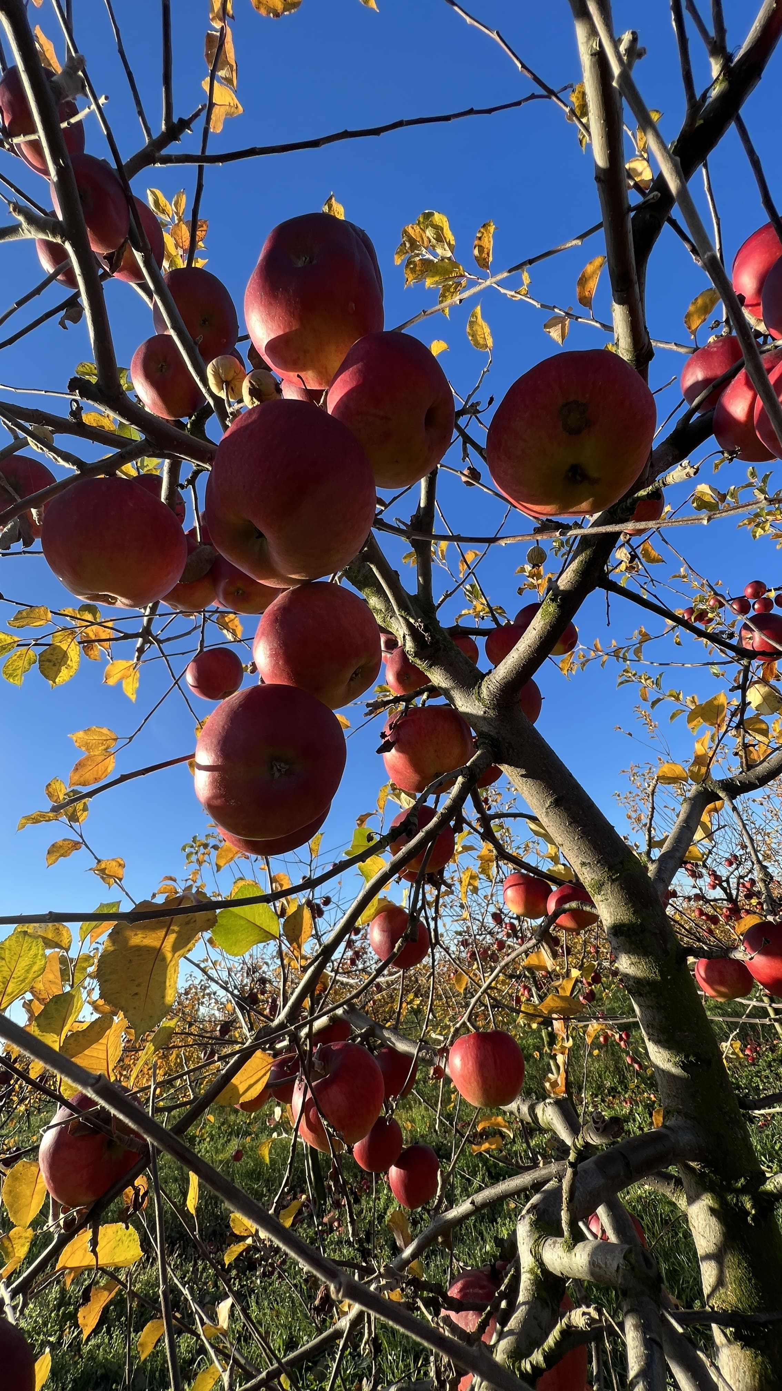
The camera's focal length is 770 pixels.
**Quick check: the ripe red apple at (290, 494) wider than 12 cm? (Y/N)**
N

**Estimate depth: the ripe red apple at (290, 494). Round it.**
About 33 cm

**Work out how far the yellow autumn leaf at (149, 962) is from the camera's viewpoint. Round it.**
About 33 cm

